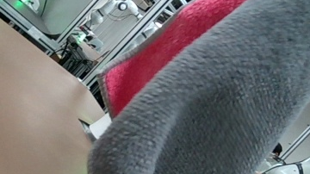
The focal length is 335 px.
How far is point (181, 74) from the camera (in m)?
0.138
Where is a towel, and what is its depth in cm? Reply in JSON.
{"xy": [250, 84], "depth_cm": 14.2}
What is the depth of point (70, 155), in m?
0.718
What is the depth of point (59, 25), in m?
2.421
